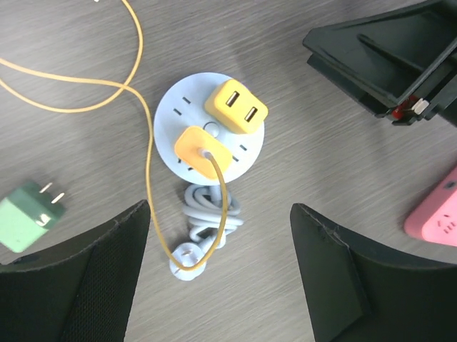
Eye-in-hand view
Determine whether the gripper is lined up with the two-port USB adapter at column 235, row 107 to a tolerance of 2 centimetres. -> yes
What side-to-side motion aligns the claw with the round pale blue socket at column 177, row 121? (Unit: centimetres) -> left: 4.0
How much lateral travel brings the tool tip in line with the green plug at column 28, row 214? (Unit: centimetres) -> left: 15.9
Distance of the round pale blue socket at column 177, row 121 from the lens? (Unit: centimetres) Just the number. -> 24.1
